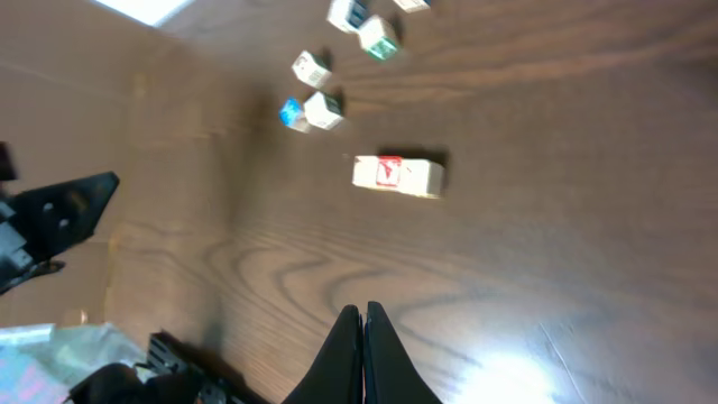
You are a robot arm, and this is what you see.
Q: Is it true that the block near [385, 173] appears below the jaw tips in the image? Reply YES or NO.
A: NO.
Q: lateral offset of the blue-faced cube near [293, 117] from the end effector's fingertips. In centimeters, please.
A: Looks like 8 cm left.
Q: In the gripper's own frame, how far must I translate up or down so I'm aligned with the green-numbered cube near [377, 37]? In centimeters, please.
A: It's 7 cm up.
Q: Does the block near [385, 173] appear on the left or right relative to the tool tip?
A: The answer is right.
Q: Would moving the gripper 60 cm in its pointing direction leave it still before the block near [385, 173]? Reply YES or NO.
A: NO.
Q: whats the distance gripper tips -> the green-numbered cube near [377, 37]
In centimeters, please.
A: 36 cm.
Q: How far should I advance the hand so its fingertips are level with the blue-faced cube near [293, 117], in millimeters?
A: 398 mm in the pointing direction.
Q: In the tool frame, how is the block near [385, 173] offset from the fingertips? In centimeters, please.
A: You'd move 3 cm right, 5 cm down and 27 cm forward.
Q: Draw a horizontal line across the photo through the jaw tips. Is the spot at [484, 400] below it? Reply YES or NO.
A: YES.
